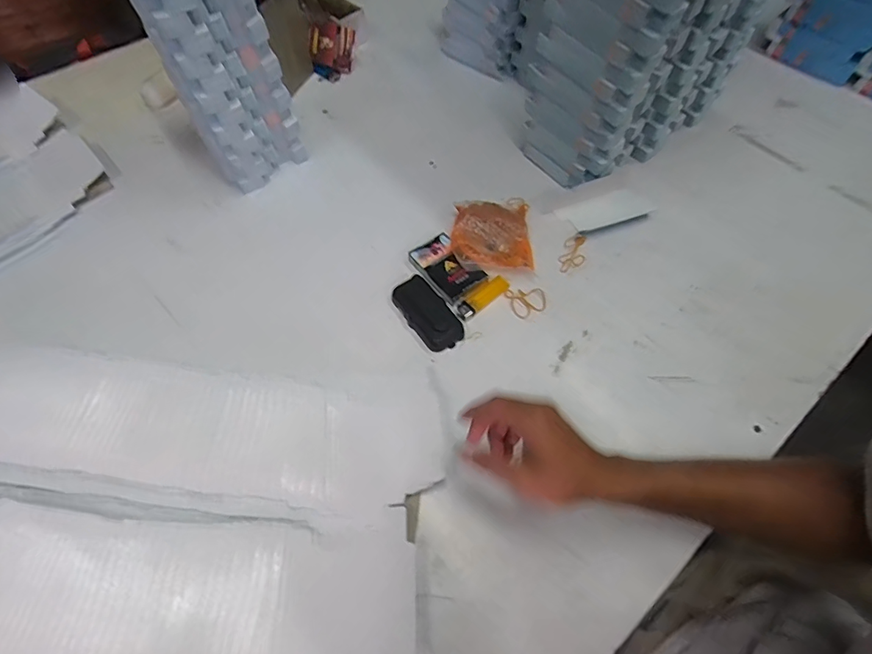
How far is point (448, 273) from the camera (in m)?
0.625
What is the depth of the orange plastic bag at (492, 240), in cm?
65.5
